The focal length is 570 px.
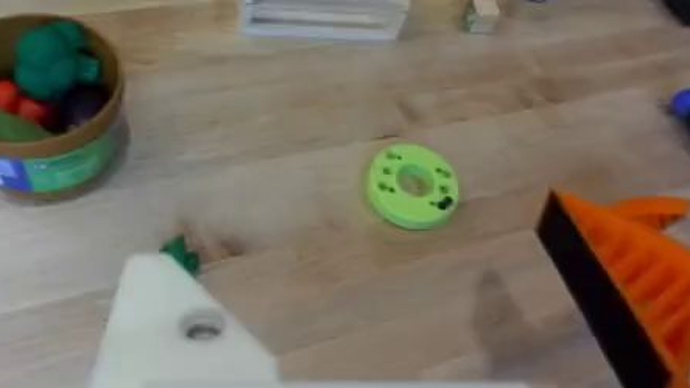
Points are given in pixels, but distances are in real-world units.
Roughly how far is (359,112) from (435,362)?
0.861 ft

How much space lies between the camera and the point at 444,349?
0.489 metres

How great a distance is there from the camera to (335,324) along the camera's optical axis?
0.475 meters

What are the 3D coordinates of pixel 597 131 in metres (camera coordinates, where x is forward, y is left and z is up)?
(0.674, -0.281, 0.070)

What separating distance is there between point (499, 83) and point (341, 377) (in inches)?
15.62

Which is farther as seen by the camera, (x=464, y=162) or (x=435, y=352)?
(x=464, y=162)

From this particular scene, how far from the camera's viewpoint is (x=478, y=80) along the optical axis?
26.50 inches

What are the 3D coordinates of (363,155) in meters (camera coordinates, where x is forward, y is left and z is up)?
(0.577, -0.018, 0.039)

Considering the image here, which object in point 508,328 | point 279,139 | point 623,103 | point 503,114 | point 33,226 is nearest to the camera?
point 33,226

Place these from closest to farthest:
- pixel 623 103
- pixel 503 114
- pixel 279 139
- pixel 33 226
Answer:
pixel 33 226
pixel 279 139
pixel 503 114
pixel 623 103

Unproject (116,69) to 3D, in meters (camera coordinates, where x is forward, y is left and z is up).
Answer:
(0.446, 0.188, 0.102)

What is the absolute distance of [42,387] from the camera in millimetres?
392

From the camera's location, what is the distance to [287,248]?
1.643 feet

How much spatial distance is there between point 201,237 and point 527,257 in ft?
1.001

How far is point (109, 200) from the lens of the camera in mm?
481

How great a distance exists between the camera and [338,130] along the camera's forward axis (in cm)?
58.6

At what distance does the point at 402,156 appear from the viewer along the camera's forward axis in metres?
0.562

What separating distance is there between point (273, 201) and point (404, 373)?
18.6cm

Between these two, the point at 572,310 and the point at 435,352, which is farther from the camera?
the point at 572,310

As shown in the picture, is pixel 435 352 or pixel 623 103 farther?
pixel 623 103

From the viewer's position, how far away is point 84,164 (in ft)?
1.429

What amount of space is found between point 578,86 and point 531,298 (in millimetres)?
300

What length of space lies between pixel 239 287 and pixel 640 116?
520mm
